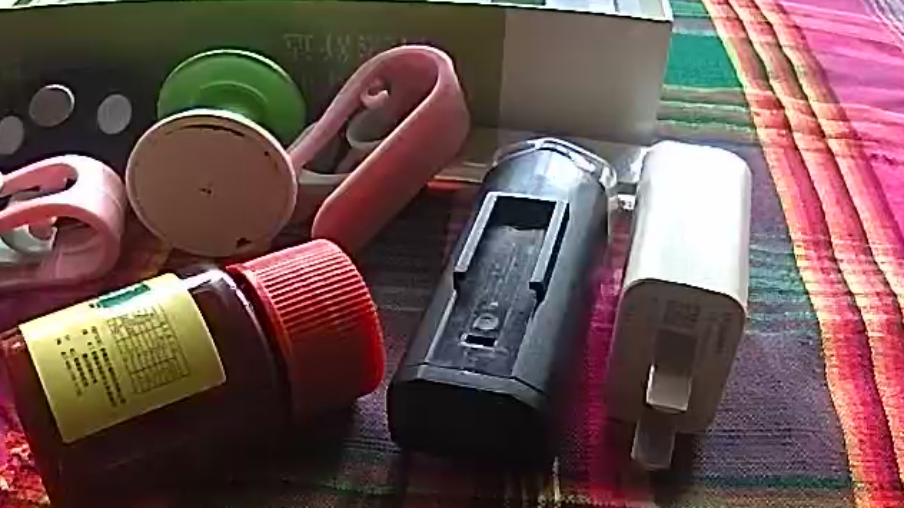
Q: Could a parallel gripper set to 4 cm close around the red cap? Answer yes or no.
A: yes
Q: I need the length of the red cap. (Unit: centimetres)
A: 2.6
